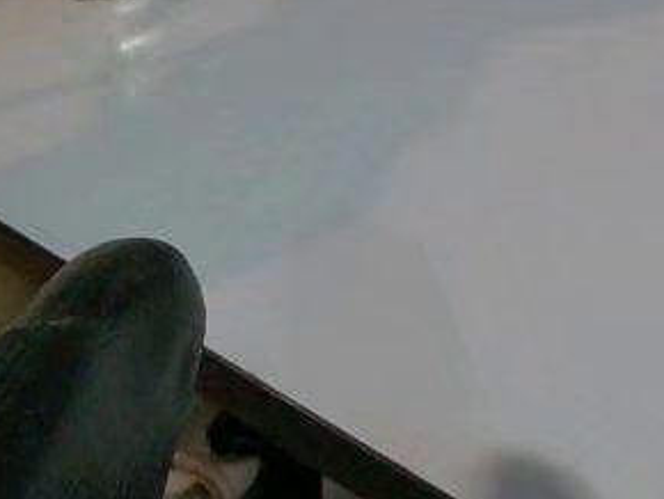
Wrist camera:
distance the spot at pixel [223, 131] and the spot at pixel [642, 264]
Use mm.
About 115 millimetres.
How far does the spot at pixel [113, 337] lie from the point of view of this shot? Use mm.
Looks like 82 millimetres.
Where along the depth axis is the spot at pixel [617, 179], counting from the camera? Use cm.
The camera is 20.8 centimetres from the spot at pixel [617, 179].
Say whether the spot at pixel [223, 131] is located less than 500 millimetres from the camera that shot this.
yes
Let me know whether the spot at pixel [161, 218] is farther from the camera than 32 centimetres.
no
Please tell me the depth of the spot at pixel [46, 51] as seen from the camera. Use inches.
11.5 inches.
